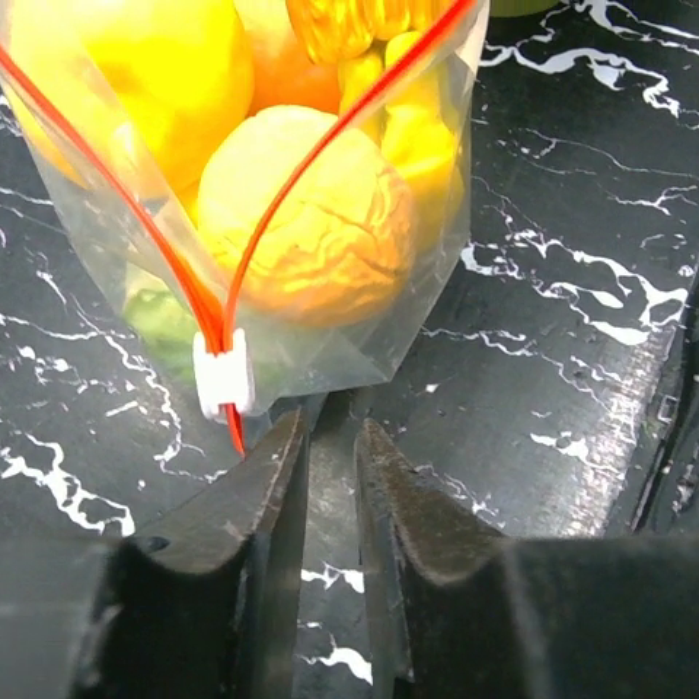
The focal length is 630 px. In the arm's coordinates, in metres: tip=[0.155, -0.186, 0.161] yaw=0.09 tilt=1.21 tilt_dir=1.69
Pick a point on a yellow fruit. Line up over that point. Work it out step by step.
Yellow fruit: pixel (329, 268)
Spot straight below the gripper: (358, 503)
Offset right in the picture ~ -0.001 m
Offset up in the picture ~ 0.044 m
Picture right, in the arm's axes = (cos(yaw), sin(yaw)) = (cos(0.09), sin(0.09)) = (0.996, 0.090)
Picture up, in the arm's axes = (-sin(yaw), cos(yaw)) = (-0.090, 0.996)
Move = offset right * picture right + offset up * picture up = -0.001 * (0.996, 0.090) + 0.044 * (-0.090, 0.996) = (-0.005, 0.044) m
New position = tip + move = (0.155, -0.186) + (-0.005, 0.044) = (0.150, -0.142) m
Distance to move = sqrt((-0.005)**2 + 0.044**2) = 0.044 m
Lined up before the move (within 0.02 m)? 0.044 >= 0.02, so no
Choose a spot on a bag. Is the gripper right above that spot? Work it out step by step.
Bag: pixel (252, 171)
Spot straight below the gripper: (358, 503)
Offset right in the picture ~ -0.019 m
Offset up in the picture ~ 0.066 m
Picture right, in the arm's axes = (cos(yaw), sin(yaw)) = (cos(0.09), sin(0.09)) = (0.996, 0.090)
Picture up, in the arm's axes = (-sin(yaw), cos(yaw)) = (-0.090, 0.996)
Move = offset right * picture right + offset up * picture up = -0.019 * (0.996, 0.090) + 0.066 * (-0.090, 0.996) = (-0.025, 0.064) m
New position = tip + move = (0.155, -0.186) + (-0.025, 0.064) = (0.130, -0.122) m
Distance to move = sqrt((-0.025)**2 + 0.064**2) = 0.069 m
Lined up (within 0.02 m)? 0.069 >= 0.02, so no
